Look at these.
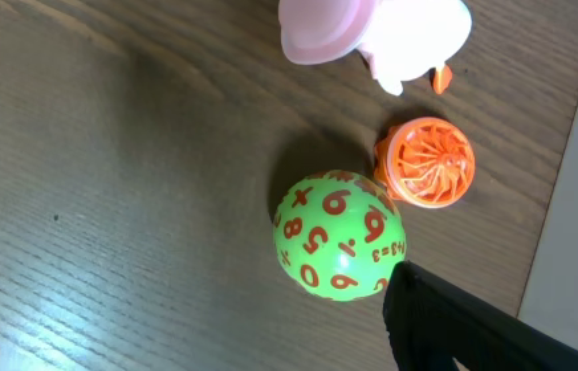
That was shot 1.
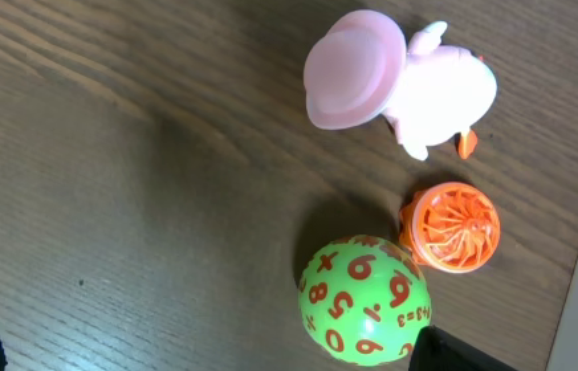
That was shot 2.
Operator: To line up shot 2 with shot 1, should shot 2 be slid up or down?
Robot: up
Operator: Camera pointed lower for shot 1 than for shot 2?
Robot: yes
